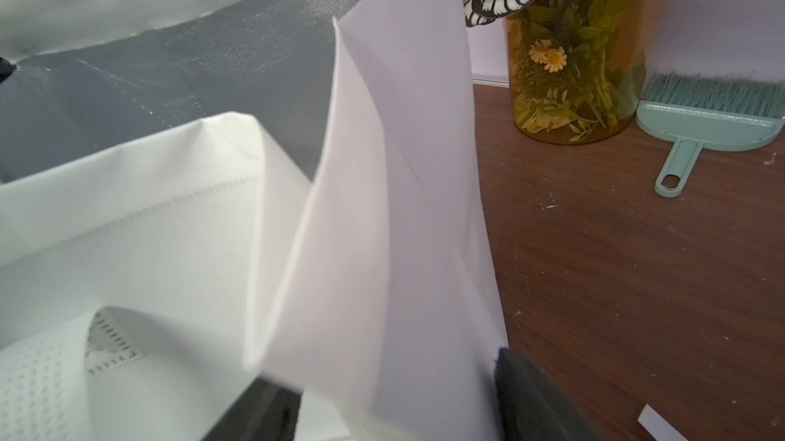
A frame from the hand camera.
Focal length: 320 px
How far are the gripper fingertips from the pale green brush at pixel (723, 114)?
17.4in
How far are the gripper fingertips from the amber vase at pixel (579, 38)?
13.5in
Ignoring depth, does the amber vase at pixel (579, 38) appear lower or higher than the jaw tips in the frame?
higher
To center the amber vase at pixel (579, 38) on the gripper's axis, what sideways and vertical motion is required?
7.3in to the right, 2.7in up
